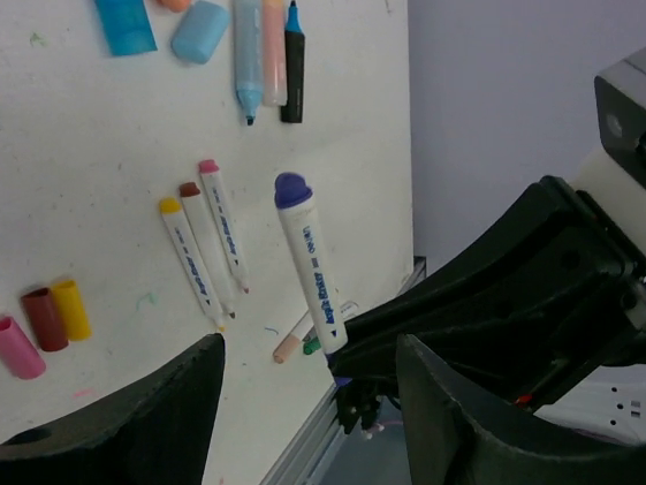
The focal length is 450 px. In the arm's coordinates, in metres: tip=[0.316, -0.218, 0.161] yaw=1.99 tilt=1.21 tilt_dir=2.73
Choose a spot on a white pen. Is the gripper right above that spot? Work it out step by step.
White pen: at (210, 171)
Going straight down, the gripper lands at: (45, 287)
Offset right in the image ~ 0.115 m
Offset up in the image ~ 0.059 m
Image right, in the arm's axes = (cos(yaw), sin(yaw)) = (cos(1.99), sin(1.99)) = (-0.407, 0.913)
Image up, in the arm's axes = (-sin(yaw), cos(yaw)) = (-0.913, -0.407)
Move = offset right * image right + offset up * image up = 0.115 * (-0.407, 0.913) + 0.059 * (-0.913, -0.407) = (-0.101, 0.081) m
Goal = tip + move = (0.316, -0.218) + (-0.101, 0.081) = (0.215, -0.137) m
Distance to move = sqrt((-0.101)**2 + 0.081**2) = 0.129 m
Lined up (within 0.02 m)? 0.129 >= 0.02, so no
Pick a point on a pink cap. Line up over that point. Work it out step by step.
Pink cap: at (5, 335)
Going straight down, the gripper lands at: (45, 287)
Offset right in the image ~ -0.021 m
Offset up in the image ~ -0.017 m
Image right, in the arm's axes = (cos(yaw), sin(yaw)) = (cos(1.99), sin(1.99)) = (-0.407, 0.913)
Image up, in the arm's axes = (-sin(yaw), cos(yaw)) = (-0.913, -0.407)
Move = offset right * image right + offset up * image up = -0.021 * (-0.407, 0.913) + (-0.017) * (-0.913, -0.407) = (0.024, -0.012) m
Goal = tip + move = (0.316, -0.218) + (0.024, -0.012) = (0.340, -0.230) m
Distance to move = sqrt(0.024**2 + (-0.012)**2) = 0.027 m
Lined up already (within 0.02 m)? 0.027 >= 0.02, so no
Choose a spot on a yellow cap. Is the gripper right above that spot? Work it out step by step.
Yellow cap: at (168, 205)
Going straight down, the gripper lands at: (45, 287)
Offset right in the image ~ 0.079 m
Offset up in the image ~ 0.037 m
Image right, in the arm's axes = (cos(yaw), sin(yaw)) = (cos(1.99), sin(1.99)) = (-0.407, 0.913)
Image up, in the arm's axes = (-sin(yaw), cos(yaw)) = (-0.913, -0.407)
Move = offset right * image right + offset up * image up = 0.079 * (-0.407, 0.913) + 0.037 * (-0.913, -0.407) = (-0.066, 0.057) m
Goal = tip + move = (0.316, -0.218) + (-0.066, 0.057) = (0.250, -0.161) m
Distance to move = sqrt((-0.066)**2 + 0.057**2) = 0.087 m
Lined up (within 0.02 m)? 0.087 >= 0.02, so no
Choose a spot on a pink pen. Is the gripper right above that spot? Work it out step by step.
Pink pen: at (273, 9)
Going straight down, the gripper lands at: (45, 287)
Offset right in the image ~ 0.184 m
Offset up in the image ~ 0.184 m
Image right, in the arm's axes = (cos(yaw), sin(yaw)) = (cos(1.99), sin(1.99)) = (-0.407, 0.913)
Image up, in the arm's axes = (-sin(yaw), cos(yaw)) = (-0.913, -0.407)
Move = offset right * image right + offset up * image up = 0.184 * (-0.407, 0.913) + 0.184 * (-0.913, -0.407) = (-0.243, 0.093) m
Goal = tip + move = (0.316, -0.218) + (-0.243, 0.093) = (0.073, -0.125) m
Distance to move = sqrt((-0.243)**2 + 0.093**2) = 0.260 m
Lined up (within 0.02 m)? 0.260 >= 0.02, so no
